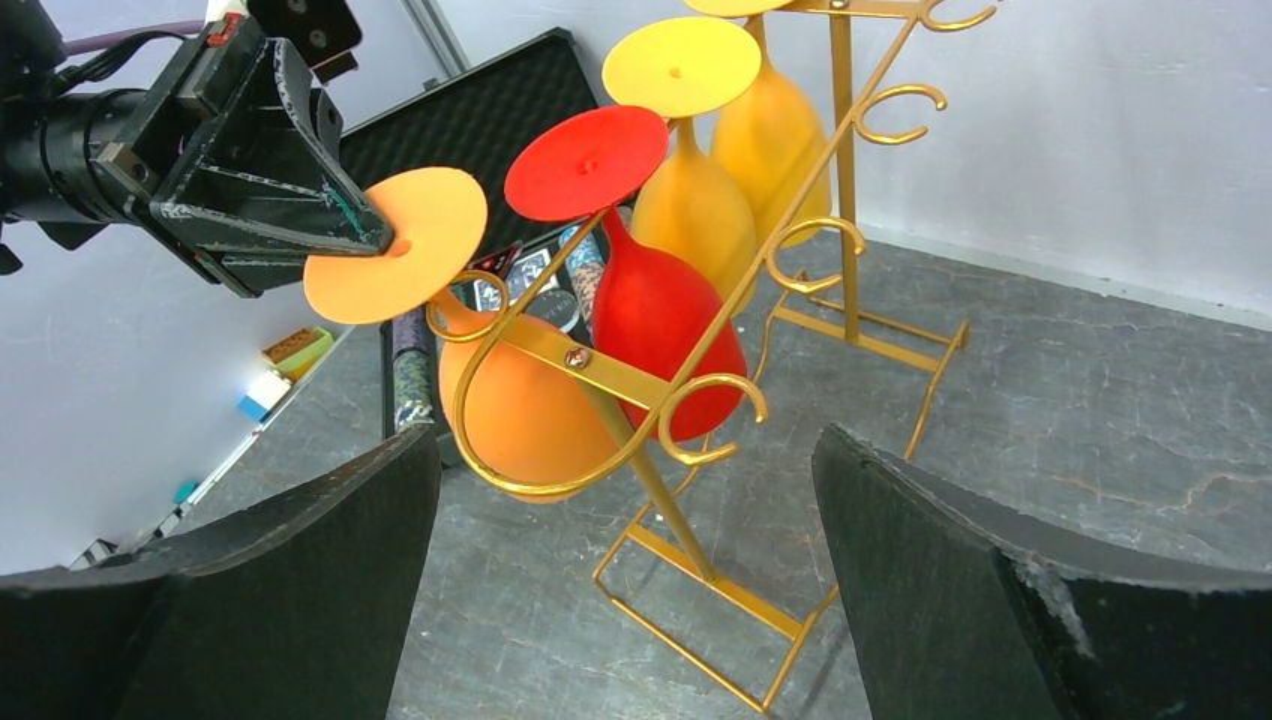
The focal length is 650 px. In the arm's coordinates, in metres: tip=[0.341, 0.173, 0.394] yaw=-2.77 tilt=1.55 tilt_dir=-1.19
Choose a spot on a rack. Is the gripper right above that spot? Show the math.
Rack: at (611, 381)
Spot straight below the gripper: (794, 719)
Error right in the image ~ -0.022 m
Error up in the image ~ 0.056 m
Image right, in the arm's axes = (cos(yaw), sin(yaw)) = (cos(-2.77), sin(-2.77)) = (-0.932, -0.363)
Image up, in the arm's axes = (-sin(yaw), cos(yaw)) = (0.363, -0.932)
Move = error right * image right + error up * image up = -0.022 * (-0.932, -0.363) + 0.056 * (0.363, -0.932) = (0.041, -0.044) m
New position = tip + move = (0.341, 0.173) + (0.041, -0.044) = (0.382, 0.129) m
Length of the move = sqrt(0.041**2 + (-0.044)**2) = 0.060 m
Lined up (within 0.02 m)? 0.060 >= 0.02, so no
